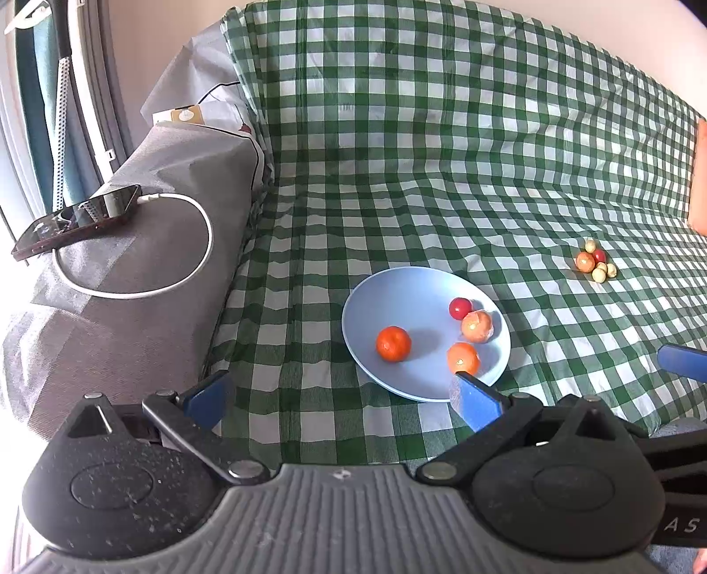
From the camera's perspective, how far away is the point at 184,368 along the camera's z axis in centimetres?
24.4

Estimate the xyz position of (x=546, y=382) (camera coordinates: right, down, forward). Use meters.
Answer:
(0.229, 0.099, 0.312)

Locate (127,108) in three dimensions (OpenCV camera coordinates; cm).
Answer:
(-62.4, -53.5, 67.7)

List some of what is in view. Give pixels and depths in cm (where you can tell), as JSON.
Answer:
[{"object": "wrapped orange fruit", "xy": [477, 326], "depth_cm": 34.2}, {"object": "grey covered armrest", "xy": [132, 274], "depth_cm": 22.5}, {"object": "small red fruit", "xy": [460, 307], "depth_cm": 36.9}, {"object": "phone", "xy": [74, 219], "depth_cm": 23.3}, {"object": "white cable", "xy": [210, 234]}, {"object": "light blue plate", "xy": [398, 292], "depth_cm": 40.1}]

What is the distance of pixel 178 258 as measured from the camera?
0.270 metres

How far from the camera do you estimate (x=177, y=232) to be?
27.6 cm

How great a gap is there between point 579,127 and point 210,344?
87.4 cm

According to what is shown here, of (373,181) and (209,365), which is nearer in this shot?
(209,365)

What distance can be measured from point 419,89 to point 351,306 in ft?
1.548

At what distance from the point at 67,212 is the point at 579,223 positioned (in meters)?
0.852

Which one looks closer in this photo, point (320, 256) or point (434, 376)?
point (434, 376)

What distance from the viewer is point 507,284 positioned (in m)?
0.433

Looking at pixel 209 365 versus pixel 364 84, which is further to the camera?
pixel 364 84

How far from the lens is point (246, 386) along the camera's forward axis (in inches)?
12.05

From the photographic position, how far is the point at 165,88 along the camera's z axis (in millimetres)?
498

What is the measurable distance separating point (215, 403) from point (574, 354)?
411 mm

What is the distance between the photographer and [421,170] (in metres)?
0.624

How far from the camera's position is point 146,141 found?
37.2cm
